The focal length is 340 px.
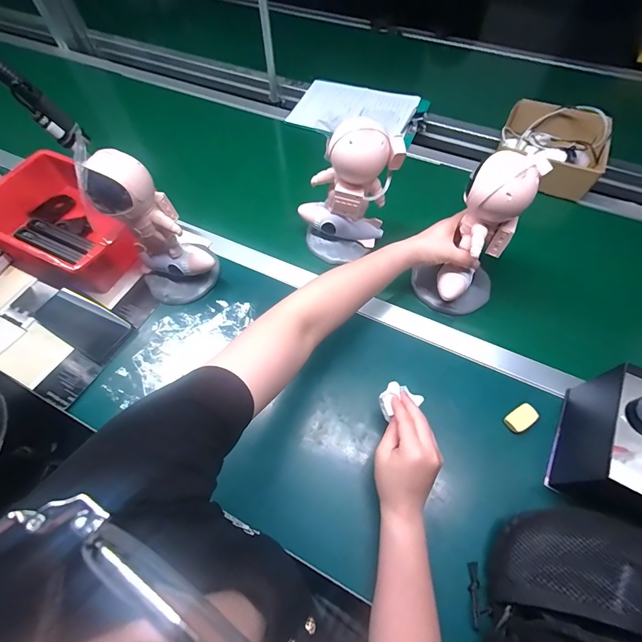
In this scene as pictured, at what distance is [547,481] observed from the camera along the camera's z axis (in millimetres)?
434

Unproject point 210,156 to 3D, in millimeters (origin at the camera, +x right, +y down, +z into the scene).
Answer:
(-374, -557, 1135)

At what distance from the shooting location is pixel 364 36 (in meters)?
1.03

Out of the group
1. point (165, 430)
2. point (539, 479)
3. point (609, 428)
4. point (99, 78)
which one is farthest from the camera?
point (99, 78)

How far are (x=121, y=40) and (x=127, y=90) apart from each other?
0.20 meters

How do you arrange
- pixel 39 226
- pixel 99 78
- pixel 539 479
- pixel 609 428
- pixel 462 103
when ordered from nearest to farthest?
1. pixel 609 428
2. pixel 539 479
3. pixel 39 226
4. pixel 99 78
5. pixel 462 103

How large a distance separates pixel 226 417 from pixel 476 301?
0.46 meters

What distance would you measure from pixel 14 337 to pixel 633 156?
5.237 feet

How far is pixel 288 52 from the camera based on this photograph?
3.160 feet

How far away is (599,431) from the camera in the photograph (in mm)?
381

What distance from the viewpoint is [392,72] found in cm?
110.8

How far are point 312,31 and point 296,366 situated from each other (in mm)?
1042

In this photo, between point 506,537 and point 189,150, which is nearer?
point 506,537

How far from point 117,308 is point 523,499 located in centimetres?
66.4

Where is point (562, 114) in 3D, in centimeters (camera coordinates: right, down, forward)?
(50.3, -43.1, 70.1)

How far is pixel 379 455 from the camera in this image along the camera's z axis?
0.40m

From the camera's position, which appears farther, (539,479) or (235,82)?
(235,82)

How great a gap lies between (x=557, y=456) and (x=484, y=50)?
3.964 feet

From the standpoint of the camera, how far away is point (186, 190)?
116.8 cm

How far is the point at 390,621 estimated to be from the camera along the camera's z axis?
1.103ft

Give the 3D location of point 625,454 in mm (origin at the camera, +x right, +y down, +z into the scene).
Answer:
(380, 166, 419)

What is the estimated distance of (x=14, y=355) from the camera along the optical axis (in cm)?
54.7
